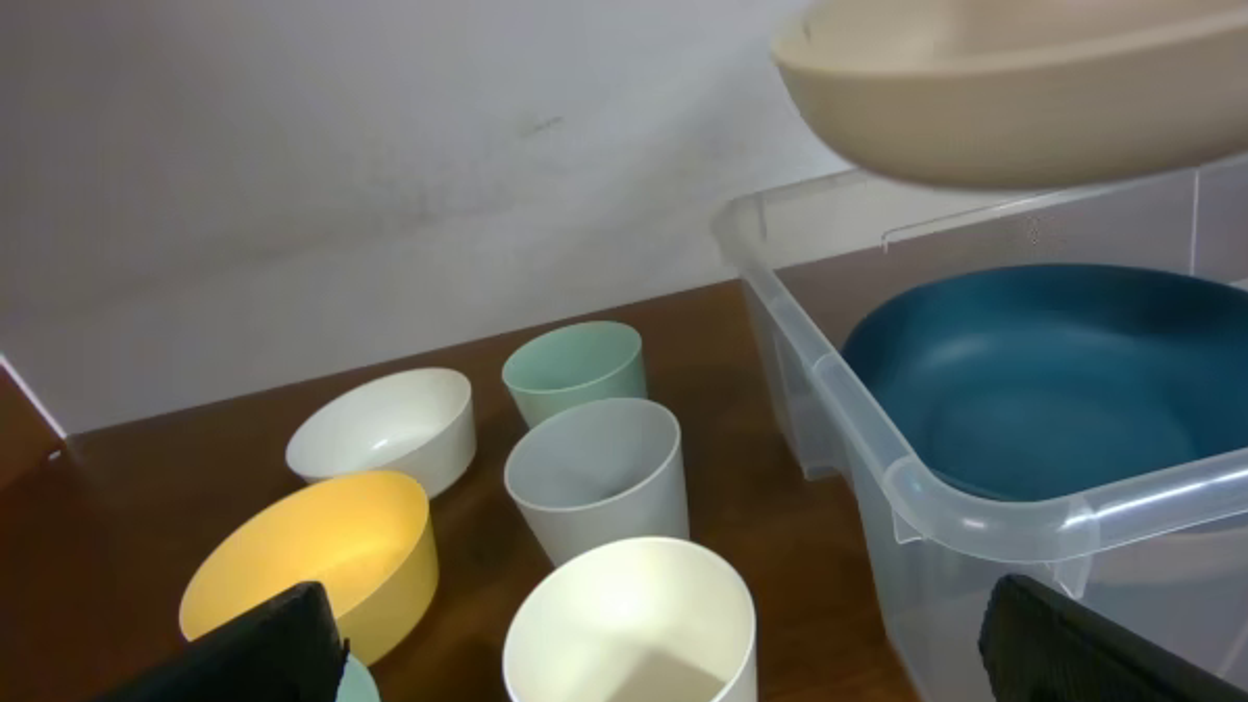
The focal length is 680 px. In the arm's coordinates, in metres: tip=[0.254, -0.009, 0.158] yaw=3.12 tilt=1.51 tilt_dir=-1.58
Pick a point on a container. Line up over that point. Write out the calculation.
Container: at (1188, 548)
Spot straight below the gripper: below the image
Gap right in the image ≈ 0.115 m
Gap up in the image ≈ 0.052 m
Image right, in the arm's axes = (cos(yaw), sin(yaw)) = (cos(3.12), sin(3.12)) = (-1.000, 0.022)
Image up, in the arm's axes = (-sin(yaw), cos(yaw)) = (-0.022, -1.000)
Move = gap right × image right + gap up × image up = 0.115 × (-1.000, 0.022) + 0.052 × (-0.022, -1.000) = (-0.116, -0.049) m
New position = tip + move = (0.254, -0.009) + (-0.116, -0.049) = (0.138, -0.058) m
Distance to move = √((-0.116)² + (-0.049)²) = 0.126 m
Lined up before the move (within 0.02 m)? 0.126 ≥ 0.02, so no
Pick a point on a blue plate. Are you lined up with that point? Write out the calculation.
Blue plate: at (1063, 378)
Spot straight below the gripper: below the image
Gap right in the image ≈ 0.186 m
Gap up in the image ≈ 0.245 m
Image right, in the arm's axes = (cos(yaw), sin(yaw)) = (cos(3.12), sin(3.12)) = (-1.000, 0.022)
Image up, in the arm's axes = (-sin(yaw), cos(yaw)) = (-0.022, -1.000)
Move = gap right × image right + gap up × image up = 0.186 × (-1.000, 0.022) + 0.245 × (-0.022, -1.000) = (-0.191, -0.241) m
New position = tip + move = (0.254, -0.009) + (-0.191, -0.241) = (0.063, -0.250) m
Distance to move = √((-0.191)² + (-0.241)²) = 0.308 m
Lined up (within 0.02 m)? 0.308 ≥ 0.02, so no
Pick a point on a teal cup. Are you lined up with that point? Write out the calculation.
Teal cup: at (576, 365)
Spot straight below the gripper: below the image
Gap right in the image ≈ -0.076 m
Gap up in the image ≈ 0.283 m
Image right, in the arm's axes = (cos(yaw), sin(yaw)) = (cos(3.12), sin(3.12)) = (-1.000, 0.022)
Image up, in the arm's axes = (-sin(yaw), cos(yaw)) = (-0.022, -1.000)
Move = gap right × image right + gap up × image up = -0.076 × (-1.000, 0.022) + 0.283 × (-0.022, -1.000) = (0.070, -0.285) m
New position = tip + move = (0.254, -0.009) + (0.070, -0.285) = (0.324, -0.294) m
Distance to move = √(0.070² + (-0.285)²) = 0.293 m
Lined up (within 0.02 m)? 0.293 ≥ 0.02, so no
